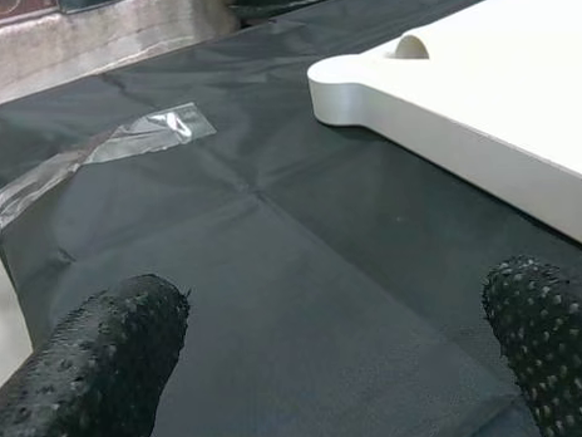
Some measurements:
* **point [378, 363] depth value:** 19.1 cm
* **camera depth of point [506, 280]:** 9.4 cm
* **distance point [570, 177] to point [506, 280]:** 16.0 cm
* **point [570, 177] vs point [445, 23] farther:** point [445, 23]
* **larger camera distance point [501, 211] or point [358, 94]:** point [358, 94]
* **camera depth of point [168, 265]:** 26.1 cm
